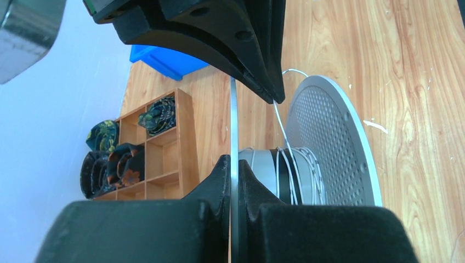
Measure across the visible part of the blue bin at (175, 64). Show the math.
Real size ≈ 13.2 cm
Opposite edges: (131, 50), (193, 71)
Size in the image = √((193 - 131)² + (71 - 50)²) = 65 px
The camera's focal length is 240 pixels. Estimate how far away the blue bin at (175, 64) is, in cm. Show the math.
Distance from the camera = focal length × real size / size in the image = 240 × 13.2 / 65 = 48.7 cm
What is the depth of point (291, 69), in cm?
40.7
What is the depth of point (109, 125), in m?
0.551
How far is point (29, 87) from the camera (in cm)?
47.8
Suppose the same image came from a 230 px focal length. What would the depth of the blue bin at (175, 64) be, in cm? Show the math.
Distance from the camera = focal length × real size / size in the image = 230 × 13.2 / 65 = 46.7 cm
